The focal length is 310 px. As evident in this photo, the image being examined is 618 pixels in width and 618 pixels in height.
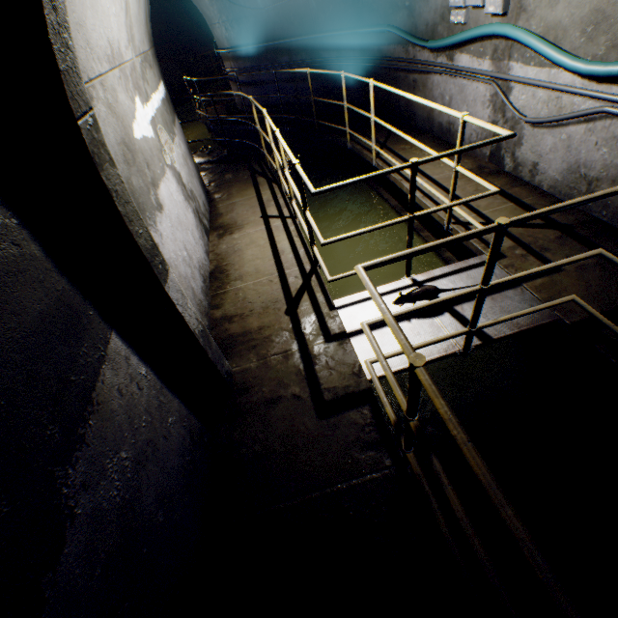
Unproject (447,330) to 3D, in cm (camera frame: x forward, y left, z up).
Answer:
(287, -129, -20)

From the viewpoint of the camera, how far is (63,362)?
4.03 feet

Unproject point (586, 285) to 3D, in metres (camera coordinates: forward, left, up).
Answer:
(2.92, -2.62, 0.22)

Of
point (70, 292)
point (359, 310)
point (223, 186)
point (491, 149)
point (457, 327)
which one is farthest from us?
point (223, 186)

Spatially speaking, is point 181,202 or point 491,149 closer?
point 181,202

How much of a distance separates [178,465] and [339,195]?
6.58 metres

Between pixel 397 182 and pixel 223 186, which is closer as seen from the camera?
pixel 397 182

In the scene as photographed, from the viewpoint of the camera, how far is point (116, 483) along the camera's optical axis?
4.41 ft

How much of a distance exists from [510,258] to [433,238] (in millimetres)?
1736

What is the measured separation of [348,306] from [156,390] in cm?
203

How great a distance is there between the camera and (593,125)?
329cm

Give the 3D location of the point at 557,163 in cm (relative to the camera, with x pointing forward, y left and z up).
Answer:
(381, -307, 179)

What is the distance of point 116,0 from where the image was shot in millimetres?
2676

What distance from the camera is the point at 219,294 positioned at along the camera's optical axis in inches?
151

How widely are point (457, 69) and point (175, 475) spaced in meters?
6.38

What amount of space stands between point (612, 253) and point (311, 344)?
10.5 ft

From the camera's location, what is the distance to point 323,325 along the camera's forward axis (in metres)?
3.17

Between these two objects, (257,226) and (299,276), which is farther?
(257,226)

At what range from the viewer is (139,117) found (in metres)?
3.03

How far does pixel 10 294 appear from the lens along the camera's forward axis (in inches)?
41.6

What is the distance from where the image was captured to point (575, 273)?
9.98 ft

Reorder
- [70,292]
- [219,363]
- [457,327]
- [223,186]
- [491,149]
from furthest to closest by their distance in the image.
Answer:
[223,186]
[491,149]
[457,327]
[219,363]
[70,292]

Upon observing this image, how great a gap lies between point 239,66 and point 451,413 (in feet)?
38.6
